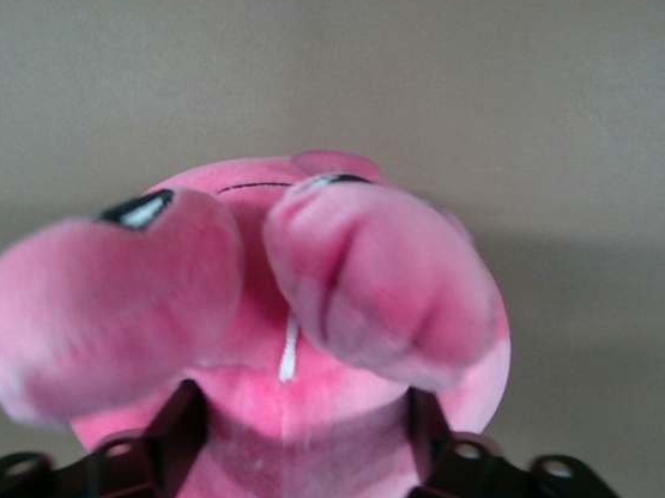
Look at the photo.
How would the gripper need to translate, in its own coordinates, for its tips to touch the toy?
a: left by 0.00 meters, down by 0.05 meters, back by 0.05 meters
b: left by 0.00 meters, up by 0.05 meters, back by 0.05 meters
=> b
